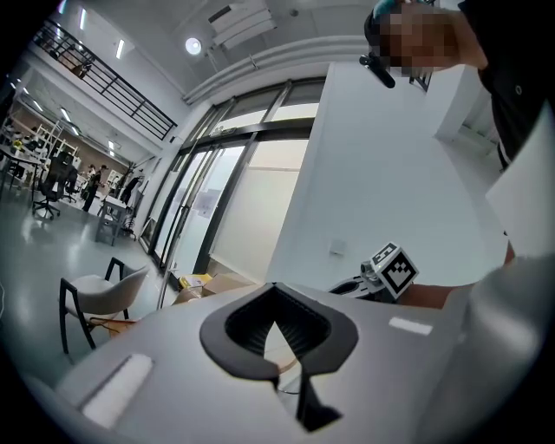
Checking: how far is the spot at (167,216) from my camera right now?
Approximately 225 cm.

In this picture, how far from the camera is the spot at (245,118)?
Approximately 229 cm.

Work out how far the spot at (175,212) is from the spot at (216,224).
Approximately 128 cm.

Answer this for the image: the spot at (257,215) closer to the camera than the spot at (192,153)? (Y/N)
Y.

Distance of the spot at (216,224) from the lens?
Approximately 158 cm.

